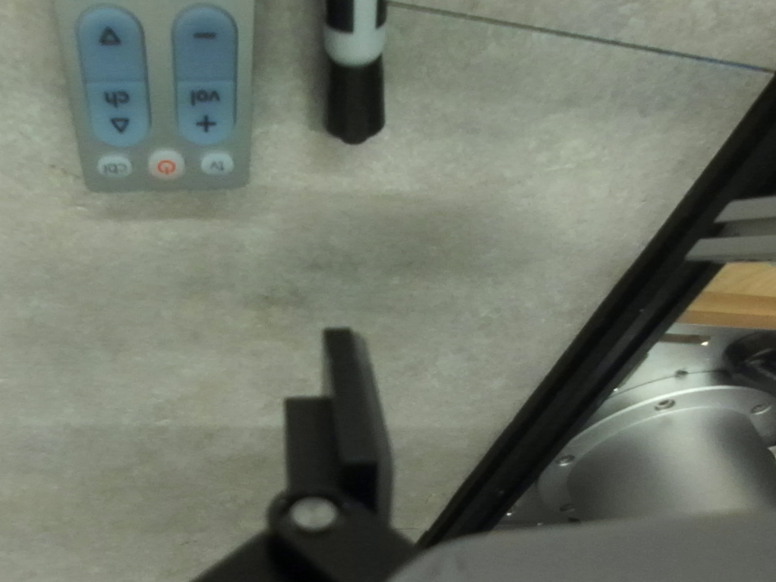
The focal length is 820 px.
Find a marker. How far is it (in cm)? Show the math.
Pixel: (350, 24)
Edge pixels: (324, 35), (385, 33)
Apparent span = sqrt((385 - 324)^2 + (35 - 33)^2) = 61 px
Actual span ≈ 1.6 cm
Distance = focal length * actual span / apparent span = 820 * 1.6 / 61 = 21.5 cm
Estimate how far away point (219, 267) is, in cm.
29.0
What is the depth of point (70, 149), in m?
0.244
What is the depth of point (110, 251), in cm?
27.8
